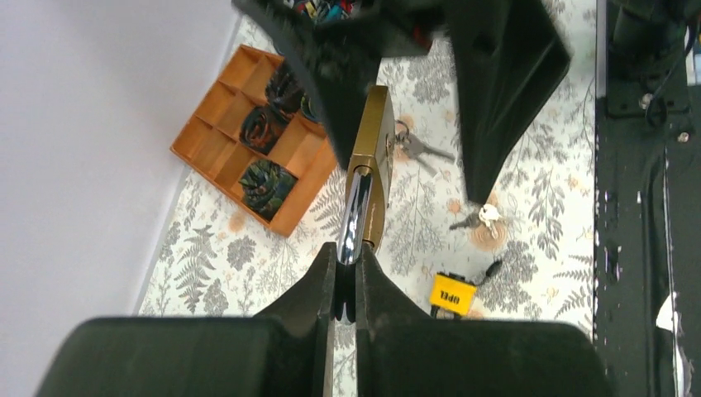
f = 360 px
The range from the camera to the spot at [356, 257] is 12.1 centimeters.
Of the spot at [340, 104] and the spot at [355, 237], the shallower in depth is the spot at [355, 237].
Of the spot at [560, 279] and the spot at [150, 208], the one sitting further away is the spot at [150, 208].
The distance between the lens and the spot at [653, 175] is 37.1 centimeters.
The depth of the spot at [660, 256] is 34.6 centimeters.
A straight line from the spot at [355, 237] to the spot at [653, 175] would be 40.4 centimeters long.
